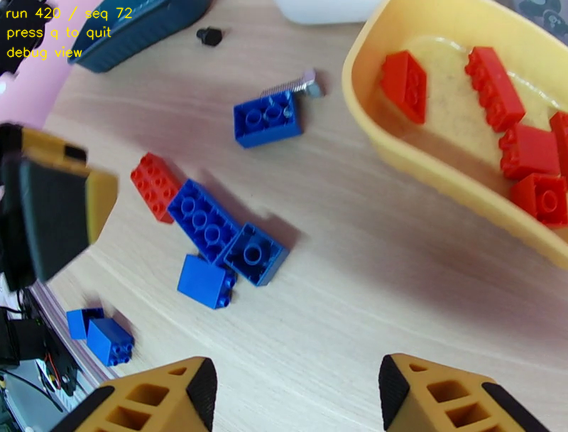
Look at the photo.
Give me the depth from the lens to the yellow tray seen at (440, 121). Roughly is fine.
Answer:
193 millimeters
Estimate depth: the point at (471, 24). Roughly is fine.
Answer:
161 millimeters
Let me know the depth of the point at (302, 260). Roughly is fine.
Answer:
210 millimeters
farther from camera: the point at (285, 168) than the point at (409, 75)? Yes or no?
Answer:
Yes
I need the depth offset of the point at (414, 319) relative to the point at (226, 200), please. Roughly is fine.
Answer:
-51 millimeters
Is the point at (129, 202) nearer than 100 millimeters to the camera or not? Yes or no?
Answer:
No
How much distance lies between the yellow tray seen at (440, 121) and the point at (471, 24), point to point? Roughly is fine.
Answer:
97 millimeters
